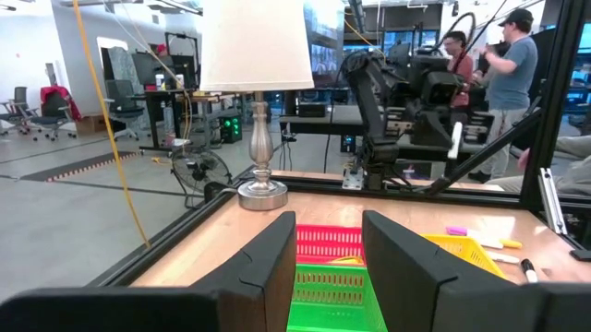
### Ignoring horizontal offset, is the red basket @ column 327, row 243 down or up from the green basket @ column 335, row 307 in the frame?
up

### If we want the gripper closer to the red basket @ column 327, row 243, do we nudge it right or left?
right

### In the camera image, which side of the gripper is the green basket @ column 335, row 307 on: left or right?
right

